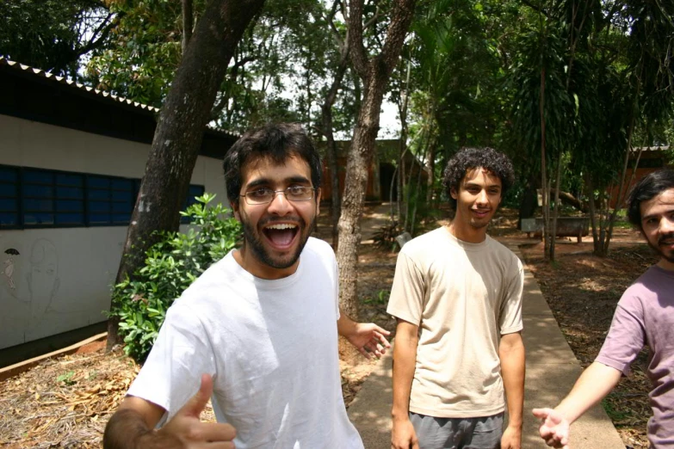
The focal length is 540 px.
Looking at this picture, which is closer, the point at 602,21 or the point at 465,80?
the point at 602,21

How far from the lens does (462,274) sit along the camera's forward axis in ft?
8.43

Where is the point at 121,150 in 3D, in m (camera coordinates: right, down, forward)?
(-3.62, -1.25, 9.16)

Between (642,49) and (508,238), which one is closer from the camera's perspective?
(642,49)

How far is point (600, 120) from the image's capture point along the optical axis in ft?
35.9

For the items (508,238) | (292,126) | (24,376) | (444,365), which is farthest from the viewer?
(508,238)

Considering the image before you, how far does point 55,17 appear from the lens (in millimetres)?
14359

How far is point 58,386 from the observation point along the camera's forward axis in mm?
4941

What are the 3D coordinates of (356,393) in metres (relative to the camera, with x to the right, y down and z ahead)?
(0.19, 1.58, 5.09)

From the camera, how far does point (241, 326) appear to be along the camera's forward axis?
66.4 inches

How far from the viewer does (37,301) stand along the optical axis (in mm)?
7516

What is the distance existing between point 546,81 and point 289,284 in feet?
33.4

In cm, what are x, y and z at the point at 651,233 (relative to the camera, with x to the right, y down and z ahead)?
(127, 4, 220)

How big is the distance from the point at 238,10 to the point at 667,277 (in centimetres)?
506

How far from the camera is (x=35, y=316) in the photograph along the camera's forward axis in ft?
24.5

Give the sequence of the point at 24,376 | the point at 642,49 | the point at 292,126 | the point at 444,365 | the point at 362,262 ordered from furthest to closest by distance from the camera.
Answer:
1. the point at 362,262
2. the point at 642,49
3. the point at 24,376
4. the point at 444,365
5. the point at 292,126

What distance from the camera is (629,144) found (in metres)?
10.9

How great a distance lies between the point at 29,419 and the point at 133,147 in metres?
5.93

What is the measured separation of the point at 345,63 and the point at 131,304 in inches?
429

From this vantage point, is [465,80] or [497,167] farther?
[465,80]

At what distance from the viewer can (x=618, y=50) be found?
1140cm

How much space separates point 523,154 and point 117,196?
40.2ft

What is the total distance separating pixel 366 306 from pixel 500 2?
12139mm
